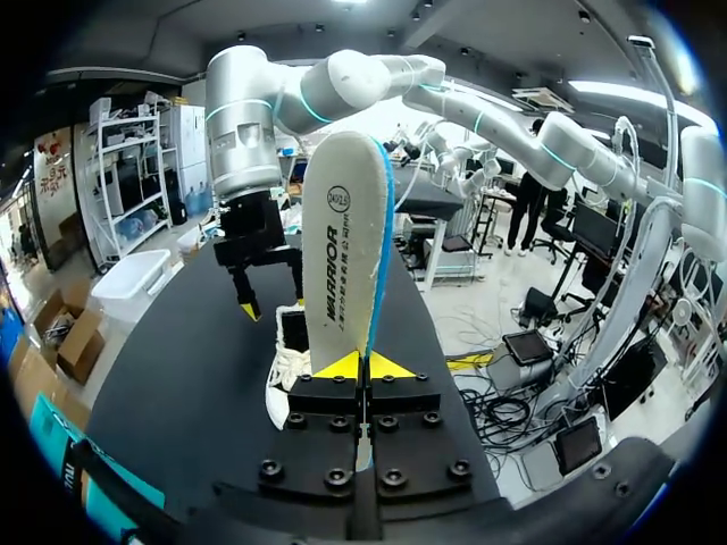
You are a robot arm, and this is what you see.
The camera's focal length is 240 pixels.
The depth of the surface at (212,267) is sixty centimetres.
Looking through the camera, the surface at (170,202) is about two hundred sixty-six centimetres away.
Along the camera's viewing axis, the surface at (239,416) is twenty-seven centimetres out.
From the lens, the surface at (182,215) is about two hundred eighty-two centimetres away.
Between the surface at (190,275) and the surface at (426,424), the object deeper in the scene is the surface at (190,275).
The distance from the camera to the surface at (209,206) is three hundred nineteen centimetres.
